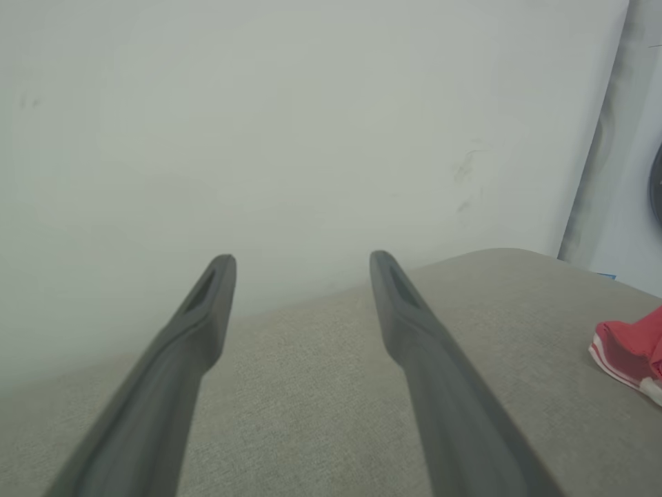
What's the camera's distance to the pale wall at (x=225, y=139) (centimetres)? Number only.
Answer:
46.9
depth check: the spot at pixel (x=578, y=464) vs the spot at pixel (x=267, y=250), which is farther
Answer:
spot at pixel (x=267, y=250)
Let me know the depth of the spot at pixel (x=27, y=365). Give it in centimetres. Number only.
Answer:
43.7
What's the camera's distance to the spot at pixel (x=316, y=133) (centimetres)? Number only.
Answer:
53.8
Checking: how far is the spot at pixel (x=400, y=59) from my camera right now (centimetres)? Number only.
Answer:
56.8
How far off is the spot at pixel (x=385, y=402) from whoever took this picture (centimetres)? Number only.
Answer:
28.1
